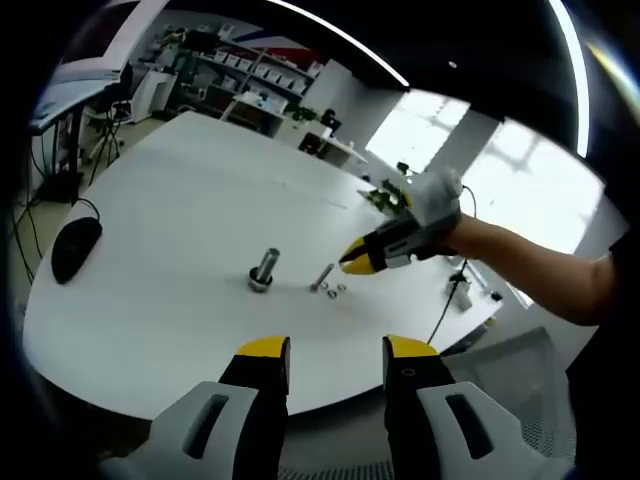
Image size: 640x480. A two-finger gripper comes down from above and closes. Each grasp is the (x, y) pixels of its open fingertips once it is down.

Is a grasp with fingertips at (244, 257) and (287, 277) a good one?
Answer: Yes

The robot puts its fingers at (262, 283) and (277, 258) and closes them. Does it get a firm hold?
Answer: Yes

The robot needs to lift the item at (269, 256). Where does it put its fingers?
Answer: [[249, 256], [282, 279]]

